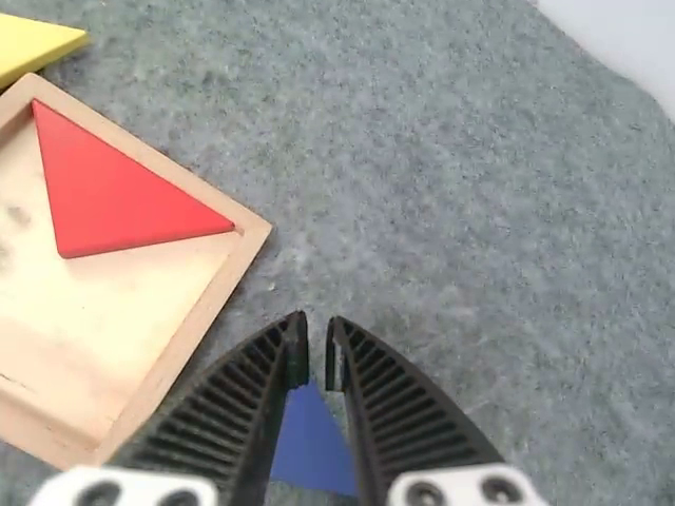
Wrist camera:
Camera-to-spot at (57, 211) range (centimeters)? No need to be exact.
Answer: 19
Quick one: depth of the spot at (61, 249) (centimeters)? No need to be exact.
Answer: 19
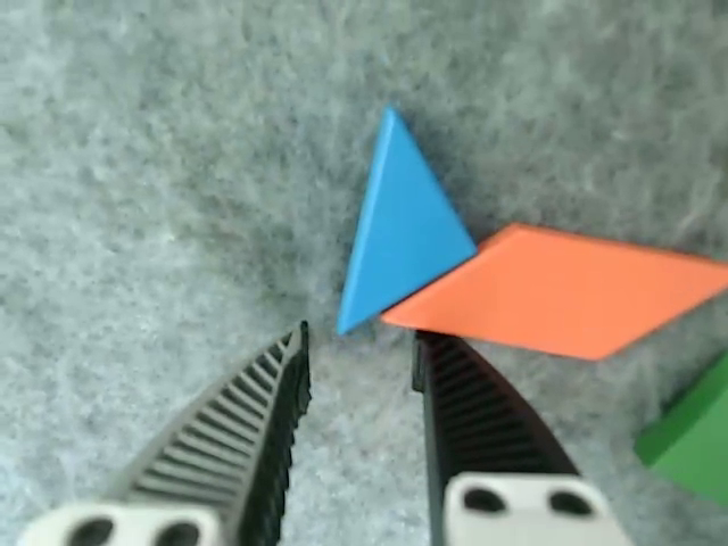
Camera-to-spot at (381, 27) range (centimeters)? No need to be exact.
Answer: 10
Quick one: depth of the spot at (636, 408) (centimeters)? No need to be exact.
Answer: 14
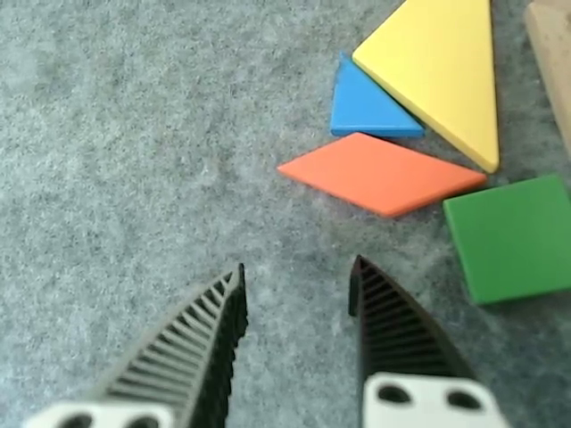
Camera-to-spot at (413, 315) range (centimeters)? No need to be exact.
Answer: 10
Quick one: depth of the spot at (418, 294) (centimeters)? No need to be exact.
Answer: 14
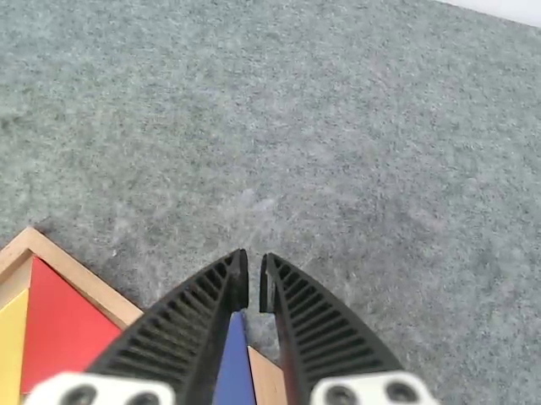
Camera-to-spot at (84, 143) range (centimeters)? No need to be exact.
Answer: 24
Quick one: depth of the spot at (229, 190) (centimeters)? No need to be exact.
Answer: 24
